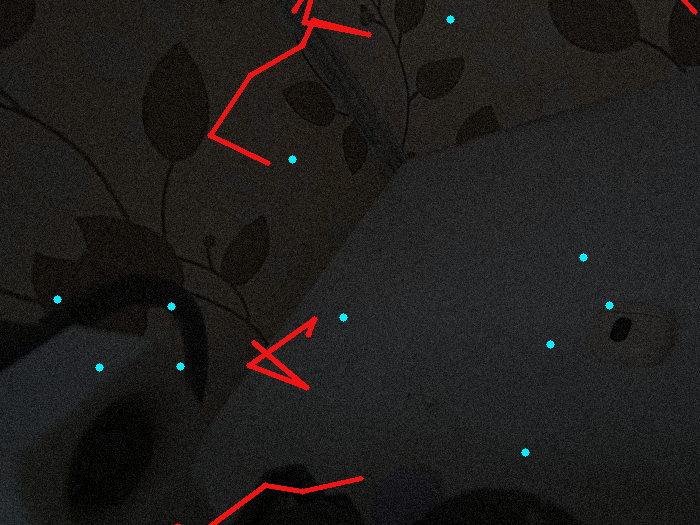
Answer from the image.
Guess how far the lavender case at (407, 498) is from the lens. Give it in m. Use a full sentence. In camera coordinates, the lavender case at (407, 498) has a depth of 0.308 m.
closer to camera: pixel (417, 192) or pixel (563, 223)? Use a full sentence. Weighing pixel (417, 192) against pixel (563, 223) for camera distance, the nearer is pixel (563, 223).
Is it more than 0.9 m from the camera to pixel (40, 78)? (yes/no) no
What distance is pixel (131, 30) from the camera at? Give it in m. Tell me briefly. Looking through the camera, pixel (131, 30) is about 0.679 m away.
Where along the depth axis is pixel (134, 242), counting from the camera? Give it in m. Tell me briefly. The range from the camera to pixel (134, 242) is 0.660 m.
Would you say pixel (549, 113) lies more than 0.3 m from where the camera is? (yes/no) yes
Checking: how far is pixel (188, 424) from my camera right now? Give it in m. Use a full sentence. As far as I can tell, pixel (188, 424) is 0.104 m from the camera.
